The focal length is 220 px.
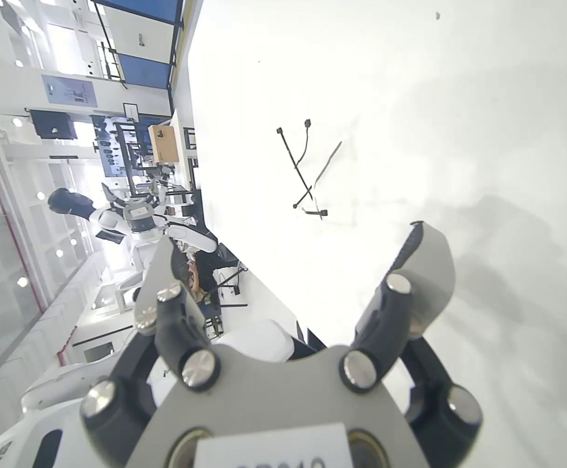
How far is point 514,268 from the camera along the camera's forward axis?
0.10 metres

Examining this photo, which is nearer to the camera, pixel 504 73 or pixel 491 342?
pixel 504 73

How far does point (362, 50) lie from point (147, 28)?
461.6 cm

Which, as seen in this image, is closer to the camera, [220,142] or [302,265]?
[302,265]

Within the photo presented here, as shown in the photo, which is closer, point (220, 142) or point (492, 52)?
point (492, 52)

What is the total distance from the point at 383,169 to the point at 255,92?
25.4 cm

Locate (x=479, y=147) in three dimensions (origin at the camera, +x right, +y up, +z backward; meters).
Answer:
(0.102, 0.045, -0.105)

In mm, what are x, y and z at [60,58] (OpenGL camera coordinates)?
(-4199, 3322, -3806)

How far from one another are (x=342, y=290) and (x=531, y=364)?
5.11 inches

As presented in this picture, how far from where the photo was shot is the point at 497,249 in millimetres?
107

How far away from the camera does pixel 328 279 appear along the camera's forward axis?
0.24 metres

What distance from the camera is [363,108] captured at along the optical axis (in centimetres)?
16.0

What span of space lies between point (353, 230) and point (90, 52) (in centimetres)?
643.4

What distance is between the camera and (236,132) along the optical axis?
1.313 feet

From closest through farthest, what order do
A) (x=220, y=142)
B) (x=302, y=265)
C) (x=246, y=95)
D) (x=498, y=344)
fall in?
(x=498, y=344)
(x=302, y=265)
(x=246, y=95)
(x=220, y=142)

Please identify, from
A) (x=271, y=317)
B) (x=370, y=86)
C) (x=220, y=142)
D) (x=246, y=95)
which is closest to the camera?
(x=370, y=86)

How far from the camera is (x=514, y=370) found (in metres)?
0.11

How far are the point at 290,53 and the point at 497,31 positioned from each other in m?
0.19

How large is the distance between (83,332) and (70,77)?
5.29 meters

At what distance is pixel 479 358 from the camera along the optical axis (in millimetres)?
124

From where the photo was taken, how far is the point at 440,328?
0.14 metres

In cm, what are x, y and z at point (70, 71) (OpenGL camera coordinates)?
(-410.9, 315.2, -391.7)

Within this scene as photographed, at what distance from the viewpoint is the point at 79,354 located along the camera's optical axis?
15.694 ft
